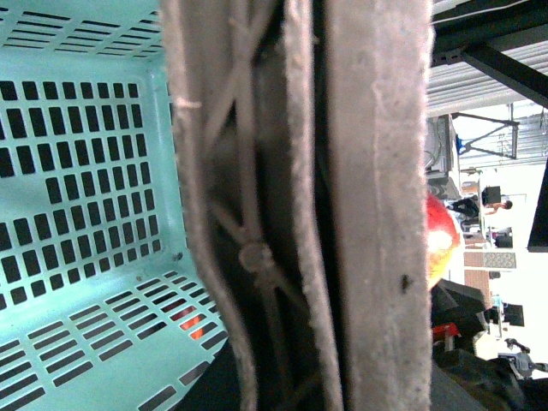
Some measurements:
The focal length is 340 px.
Camera-to-pixel column 123, row 192 range? 104 millimetres.
Pixel column 48, row 267 — depth? 94 millimetres.
Let me know the depth of pixel column 118, row 83. 97 millimetres.
Where along the depth axis is pixel column 14, row 330, counting from the camera? 92 millimetres.
How far away from the viewer does pixel column 67, row 229 sit? 95 millimetres.
how far away is pixel column 128, row 122 from the camera in this shot 102 millimetres.
How far from pixel column 14, row 330 is pixel column 123, row 192? 47 millimetres.
What's the distance from my viewpoint to pixel column 38, row 277? 93 millimetres.
